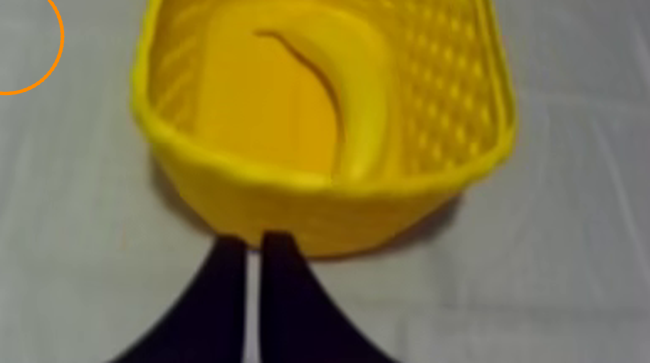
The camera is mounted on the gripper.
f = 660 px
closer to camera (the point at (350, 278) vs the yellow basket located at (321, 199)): the yellow basket located at (321, 199)
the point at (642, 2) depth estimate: 54 centimeters
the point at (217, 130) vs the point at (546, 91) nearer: the point at (217, 130)
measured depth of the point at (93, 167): 36 centimeters
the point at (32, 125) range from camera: 37 centimeters
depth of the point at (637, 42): 51 centimeters
